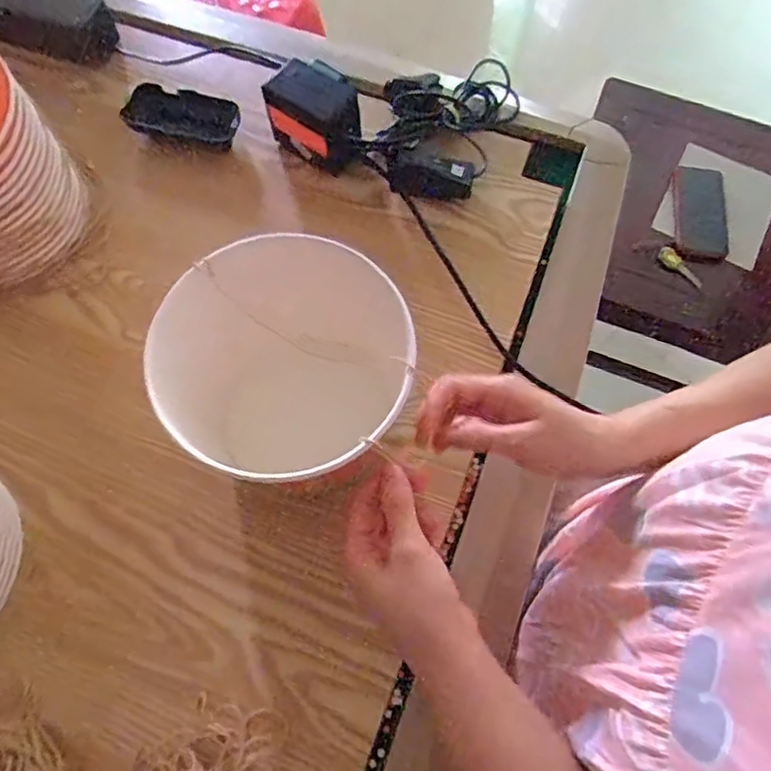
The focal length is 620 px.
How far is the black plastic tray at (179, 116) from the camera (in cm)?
60.1
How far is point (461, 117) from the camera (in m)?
0.567
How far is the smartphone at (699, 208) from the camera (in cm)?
99.3
